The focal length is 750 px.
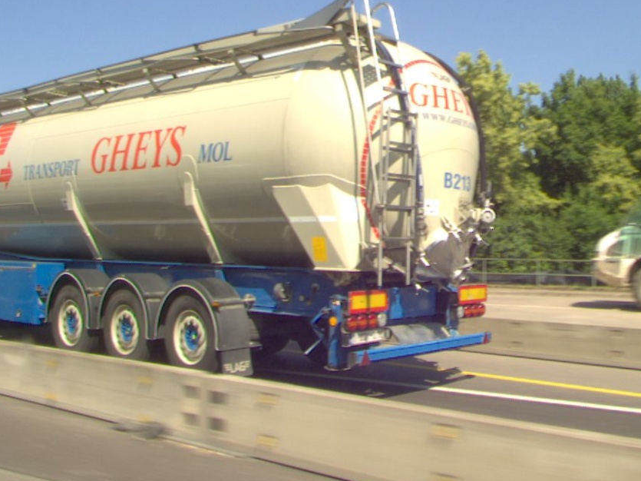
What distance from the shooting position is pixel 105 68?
10199 mm

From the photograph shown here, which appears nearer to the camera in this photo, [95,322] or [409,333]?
[409,333]

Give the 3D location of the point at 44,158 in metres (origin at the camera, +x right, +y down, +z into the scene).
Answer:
(-3.84, -1.10, 11.03)

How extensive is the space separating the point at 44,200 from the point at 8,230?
1.71 metres

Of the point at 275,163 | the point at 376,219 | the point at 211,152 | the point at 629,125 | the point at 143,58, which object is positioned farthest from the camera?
the point at 629,125

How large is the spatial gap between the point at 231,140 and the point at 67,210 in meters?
3.79

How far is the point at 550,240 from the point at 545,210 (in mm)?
2102

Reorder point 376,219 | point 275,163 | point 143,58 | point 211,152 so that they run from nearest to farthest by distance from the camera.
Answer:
point 376,219 < point 275,163 < point 211,152 < point 143,58

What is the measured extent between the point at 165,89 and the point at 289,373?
3.74 meters

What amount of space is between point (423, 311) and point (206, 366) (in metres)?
2.64

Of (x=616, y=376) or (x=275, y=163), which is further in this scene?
(x=616, y=376)

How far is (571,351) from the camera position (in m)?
9.91

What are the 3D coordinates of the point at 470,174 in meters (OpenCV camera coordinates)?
(1.43, -0.60, 7.09)

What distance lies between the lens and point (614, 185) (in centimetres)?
2723

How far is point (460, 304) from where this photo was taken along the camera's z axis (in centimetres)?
792

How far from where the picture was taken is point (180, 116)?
29.3ft

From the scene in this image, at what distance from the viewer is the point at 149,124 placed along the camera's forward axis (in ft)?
30.7

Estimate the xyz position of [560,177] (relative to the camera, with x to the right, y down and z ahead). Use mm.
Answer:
(11808, -2964, 36173)

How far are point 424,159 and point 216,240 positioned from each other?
3402mm

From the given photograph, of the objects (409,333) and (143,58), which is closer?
(409,333)

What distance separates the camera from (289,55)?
27.2 ft

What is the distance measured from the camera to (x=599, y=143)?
29.1 meters

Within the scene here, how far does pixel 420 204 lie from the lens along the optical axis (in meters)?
6.49
